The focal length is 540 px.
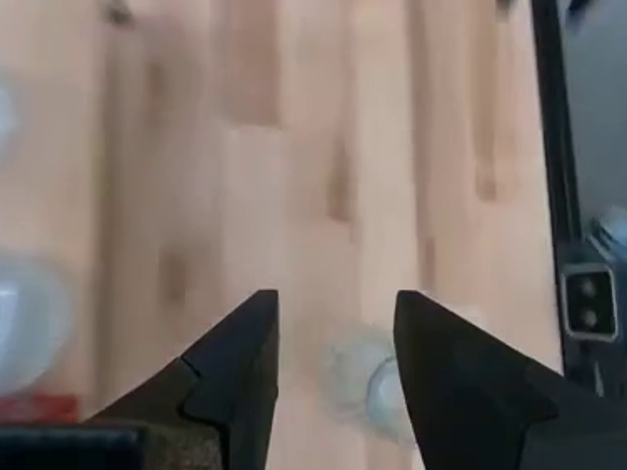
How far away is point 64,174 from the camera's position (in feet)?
0.947

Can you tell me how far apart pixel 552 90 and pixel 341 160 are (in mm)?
164

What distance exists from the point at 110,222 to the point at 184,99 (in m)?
0.093

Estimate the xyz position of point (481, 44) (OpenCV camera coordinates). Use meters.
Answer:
(0.119, -0.136, 0.385)

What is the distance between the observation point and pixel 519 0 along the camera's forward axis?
39.4cm

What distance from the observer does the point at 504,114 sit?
1.246 feet

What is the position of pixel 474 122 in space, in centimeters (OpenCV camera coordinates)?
(11.1, -7.8, 37.6)

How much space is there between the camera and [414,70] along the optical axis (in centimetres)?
37.5

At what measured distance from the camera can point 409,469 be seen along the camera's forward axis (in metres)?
0.338

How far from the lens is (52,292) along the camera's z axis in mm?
267

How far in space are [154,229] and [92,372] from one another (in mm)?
94

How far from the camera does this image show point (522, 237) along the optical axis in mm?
369

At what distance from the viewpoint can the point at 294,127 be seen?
357 millimetres

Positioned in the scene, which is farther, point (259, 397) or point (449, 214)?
point (449, 214)

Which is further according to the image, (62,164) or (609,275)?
(609,275)

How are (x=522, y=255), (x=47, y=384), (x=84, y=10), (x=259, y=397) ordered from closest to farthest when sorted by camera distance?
1. (x=259, y=397)
2. (x=47, y=384)
3. (x=84, y=10)
4. (x=522, y=255)

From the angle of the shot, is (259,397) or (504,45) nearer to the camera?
(259,397)

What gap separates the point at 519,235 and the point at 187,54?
254 millimetres

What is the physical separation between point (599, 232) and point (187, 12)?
1.194 m

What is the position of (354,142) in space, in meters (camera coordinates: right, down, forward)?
(0.027, -0.062, 0.362)

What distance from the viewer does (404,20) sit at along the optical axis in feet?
1.243

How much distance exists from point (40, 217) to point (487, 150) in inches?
11.23

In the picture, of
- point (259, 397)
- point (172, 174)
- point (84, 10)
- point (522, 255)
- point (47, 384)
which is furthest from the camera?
point (522, 255)
